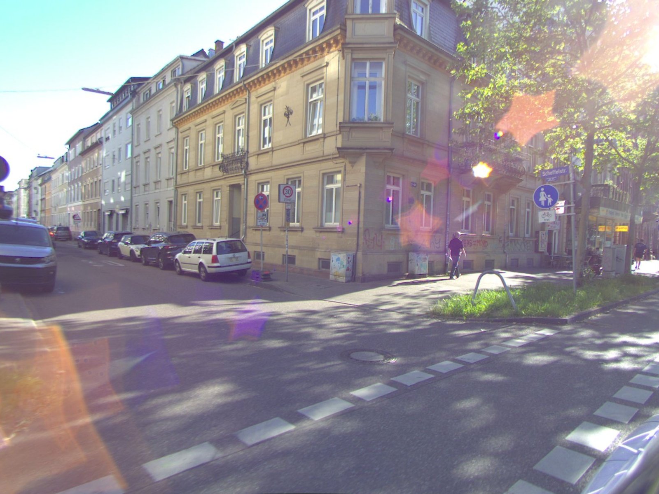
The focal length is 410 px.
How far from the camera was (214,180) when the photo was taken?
22.3m

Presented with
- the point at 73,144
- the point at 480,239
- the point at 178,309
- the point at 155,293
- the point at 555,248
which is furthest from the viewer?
the point at 73,144

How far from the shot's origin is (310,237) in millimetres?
15960

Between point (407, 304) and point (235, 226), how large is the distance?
13478 millimetres

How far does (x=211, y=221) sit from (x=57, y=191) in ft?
209

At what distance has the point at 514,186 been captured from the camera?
21.4 meters

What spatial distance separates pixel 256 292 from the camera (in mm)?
11614

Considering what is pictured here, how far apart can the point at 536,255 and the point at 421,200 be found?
1119 cm

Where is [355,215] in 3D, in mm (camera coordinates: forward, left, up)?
(14088, -868, 1042)

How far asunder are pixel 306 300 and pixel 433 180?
8976 millimetres

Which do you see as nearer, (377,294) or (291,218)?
(377,294)

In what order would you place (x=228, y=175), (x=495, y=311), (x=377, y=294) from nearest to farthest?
1. (x=495, y=311)
2. (x=377, y=294)
3. (x=228, y=175)

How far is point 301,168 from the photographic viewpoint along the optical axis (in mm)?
16445

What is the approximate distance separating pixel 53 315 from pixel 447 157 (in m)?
14.7

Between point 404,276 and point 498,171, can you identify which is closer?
point 404,276

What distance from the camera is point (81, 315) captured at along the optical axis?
735cm

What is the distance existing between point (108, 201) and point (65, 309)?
37.9m

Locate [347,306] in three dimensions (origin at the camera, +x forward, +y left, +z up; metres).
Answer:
(9.48, -0.40, -1.33)

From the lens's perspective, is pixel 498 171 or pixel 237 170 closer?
pixel 498 171

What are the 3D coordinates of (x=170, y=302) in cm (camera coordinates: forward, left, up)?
(914, 364, -121)

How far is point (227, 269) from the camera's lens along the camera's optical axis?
45.8ft

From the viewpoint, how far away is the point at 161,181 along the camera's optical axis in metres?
29.0

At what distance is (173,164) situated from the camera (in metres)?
27.1
